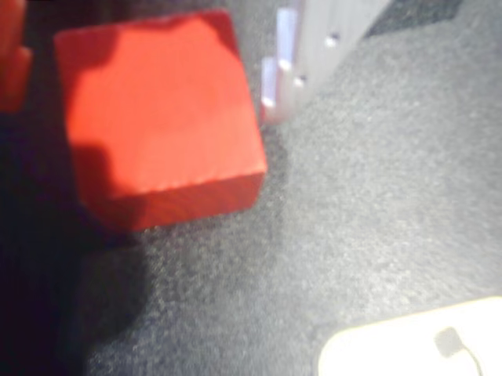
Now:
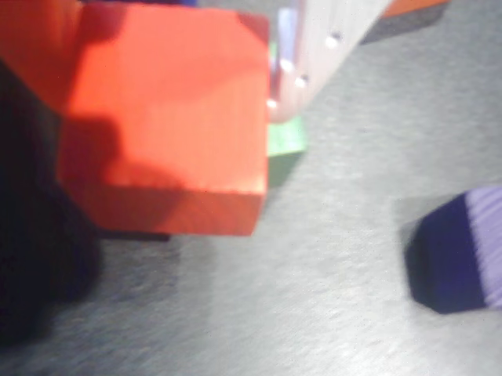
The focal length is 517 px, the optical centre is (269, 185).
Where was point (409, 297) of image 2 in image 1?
out of view
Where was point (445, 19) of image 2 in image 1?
out of view
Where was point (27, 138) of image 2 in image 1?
hidden
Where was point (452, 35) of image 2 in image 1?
out of view
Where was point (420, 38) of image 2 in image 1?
out of view
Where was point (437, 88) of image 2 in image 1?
out of view
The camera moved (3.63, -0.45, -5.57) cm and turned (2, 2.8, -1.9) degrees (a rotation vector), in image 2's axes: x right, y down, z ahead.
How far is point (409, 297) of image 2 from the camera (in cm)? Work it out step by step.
In image 1: out of view, so can't triangulate
Depth by eye ≈ 15.6 cm
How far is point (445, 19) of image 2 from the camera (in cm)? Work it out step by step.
In image 1: out of view, so can't triangulate
Depth by eye ≈ 21.2 cm
